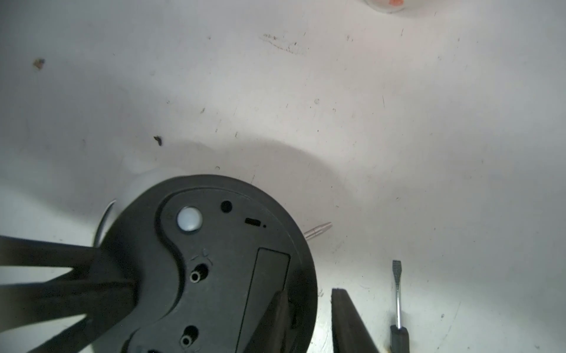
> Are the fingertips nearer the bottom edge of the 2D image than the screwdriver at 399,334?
No.
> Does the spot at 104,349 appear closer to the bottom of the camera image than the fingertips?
Yes.
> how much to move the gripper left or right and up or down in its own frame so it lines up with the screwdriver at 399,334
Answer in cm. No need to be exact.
The sideways and vertical offset from the gripper's axis to the screwdriver at 399,334 is 7 cm right and 6 cm down.
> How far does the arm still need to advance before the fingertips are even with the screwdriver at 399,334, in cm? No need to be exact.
The screwdriver at 399,334 lies ahead of the gripper tips, along the gripper axis, by 2 cm.
